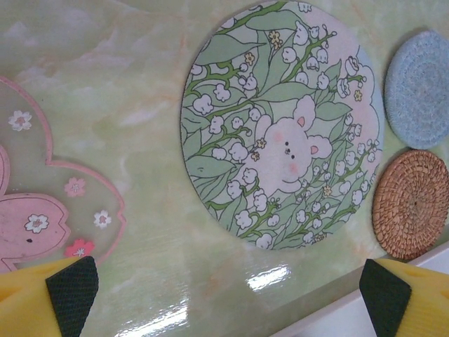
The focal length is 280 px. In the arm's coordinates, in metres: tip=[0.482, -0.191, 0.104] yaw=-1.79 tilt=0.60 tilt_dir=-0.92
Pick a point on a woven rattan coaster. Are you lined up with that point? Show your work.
Woven rattan coaster: pixel (412, 203)
Where the gripper would land if it went straight down: (174, 206)
Gap right in the image ≈ 0.230 m
Gap up in the image ≈ -0.014 m
Image right, in the arm's axes = (cos(yaw), sin(yaw)) = (cos(-1.79), sin(-1.79)) = (-0.217, -0.976)
Image up, in the arm's axes = (-sin(yaw), cos(yaw)) = (0.976, -0.217)
Move = gap right × image right + gap up × image up = 0.230 × (-0.217, -0.976) + (-0.014) × (0.976, -0.217) = (-0.064, -0.221) m
Goal = tip + move = (0.482, -0.191) + (-0.064, -0.221) = (0.418, -0.412) m
Length of the move = √((-0.064)² + (-0.221)²) = 0.230 m
Lined up (within 0.02 m)? 0.230 ≥ 0.02, so no
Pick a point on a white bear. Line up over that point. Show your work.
White bear: pixel (280, 126)
Where the gripper would land if it went straight down: (174, 206)
Gap right in the image ≈ 0.076 m
Gap up in the image ≈ 0.053 m
Image right, in the arm's axes = (cos(yaw), sin(yaw)) = (cos(-1.79), sin(-1.79)) = (-0.217, -0.976)
Image up, in the arm's axes = (-sin(yaw), cos(yaw)) = (0.976, -0.217)
Move = gap right × image right + gap up × image up = 0.076 × (-0.217, -0.976) + 0.053 × (0.976, -0.217) = (0.035, -0.086) m
Goal = tip + move = (0.482, -0.191) + (0.035, -0.086) = (0.517, -0.277) m
Length of the move = √(0.035² + (-0.086)²) = 0.093 m
Lined up before the move (within 0.02 m)? 0.093 ≥ 0.02, so no
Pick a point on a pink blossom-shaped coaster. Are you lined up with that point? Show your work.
Pink blossom-shaped coaster: pixel (42, 217)
Where the gripper would land if it went straight down: (174, 206)
Gap right in the image ≈ -0.071 m
Gap up in the image ≈ 0.000 m
Image right, in the arm's axes = (cos(yaw), sin(yaw)) = (cos(-1.79), sin(-1.79)) = (-0.217, -0.976)
Image up, in the arm's axes = (-sin(yaw), cos(yaw)) = (0.976, -0.217)
Move = gap right × image right + gap up × image up = -0.071 × (-0.217, -0.976) + 0.000 × (0.976, -0.217) = (0.015, 0.069) m
Goal = tip + move = (0.482, -0.191) + (0.015, 0.069) = (0.497, -0.122) m
Length of the move = √(0.015² + 0.069²) = 0.071 m
Lined up (within 0.02 m)? 0.071 ≥ 0.02, so no
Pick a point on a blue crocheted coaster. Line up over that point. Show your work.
Blue crocheted coaster: pixel (419, 88)
Where the gripper would land if it went straight down: (174, 206)
Gap right in the image ≈ 0.223 m
Gap up in the image ≈ 0.093 m
Image right, in the arm's axes = (cos(yaw), sin(yaw)) = (cos(-1.79), sin(-1.79)) = (-0.217, -0.976)
Image up, in the arm's axes = (-sin(yaw), cos(yaw)) = (0.976, -0.217)
Move = gap right × image right + gap up × image up = 0.223 × (-0.217, -0.976) + 0.093 × (0.976, -0.217) = (0.042, -0.238) m
Goal = tip + move = (0.482, -0.191) + (0.042, -0.238) = (0.524, -0.429) m
Length of the move = √(0.042² + (-0.238)²) = 0.242 m
Lined up before the move (within 0.02 m)? 0.242 ≥ 0.02, so no
